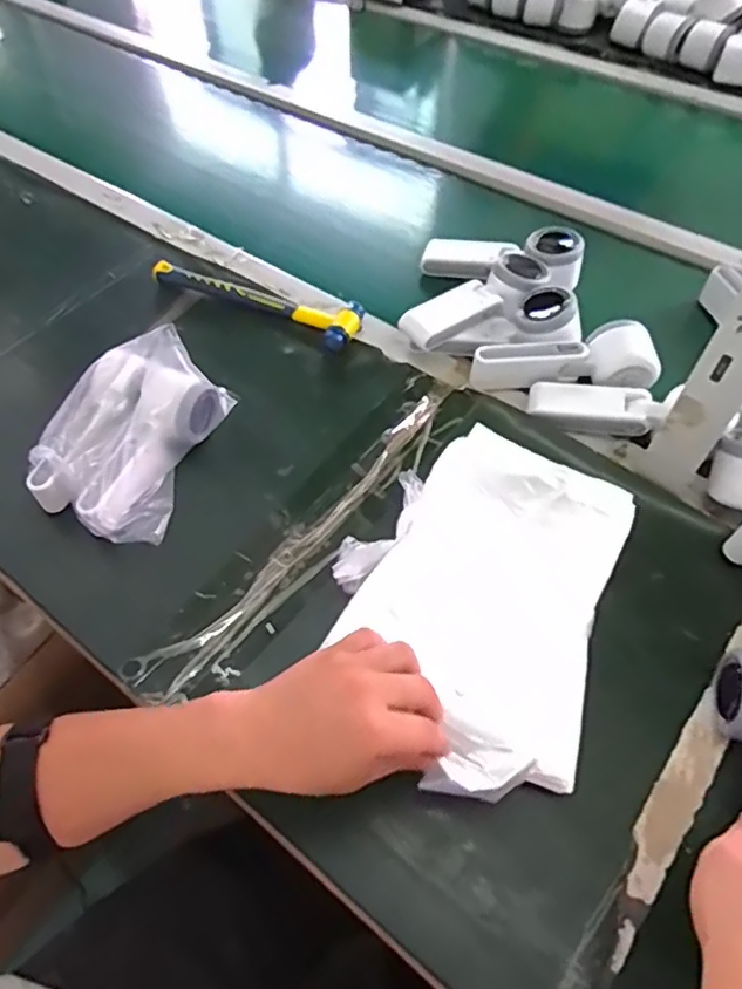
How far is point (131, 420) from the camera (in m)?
0.564
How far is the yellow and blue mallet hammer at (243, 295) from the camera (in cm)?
74.6
